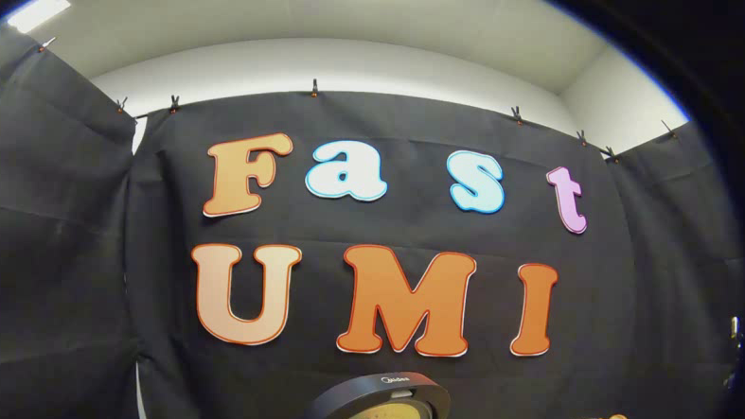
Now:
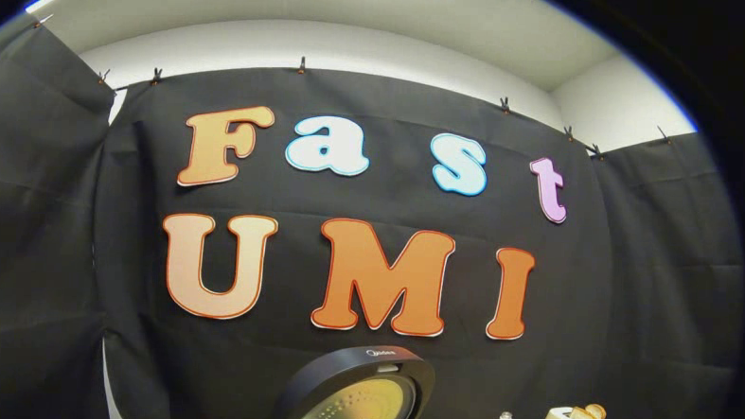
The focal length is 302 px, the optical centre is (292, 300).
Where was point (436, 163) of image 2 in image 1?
[454, 182]
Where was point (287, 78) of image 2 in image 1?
[301, 103]
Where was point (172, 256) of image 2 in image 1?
[202, 285]
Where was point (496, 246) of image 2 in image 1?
[517, 263]
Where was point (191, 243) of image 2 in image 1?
[219, 273]
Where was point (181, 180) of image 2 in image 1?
[207, 211]
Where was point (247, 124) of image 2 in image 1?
[267, 152]
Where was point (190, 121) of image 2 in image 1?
[212, 151]
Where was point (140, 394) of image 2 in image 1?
[173, 417]
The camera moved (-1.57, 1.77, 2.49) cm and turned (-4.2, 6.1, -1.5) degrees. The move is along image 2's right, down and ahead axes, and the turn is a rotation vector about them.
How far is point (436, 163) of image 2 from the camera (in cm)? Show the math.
Same point in image 1: (454, 182)
Lens distortion: too large to triangulate
Estimated depth ~ 68.2 cm
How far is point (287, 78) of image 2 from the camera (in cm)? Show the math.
Same point in image 1: (301, 103)
Lens distortion: too large to triangulate
Estimated depth ~ 70.9 cm
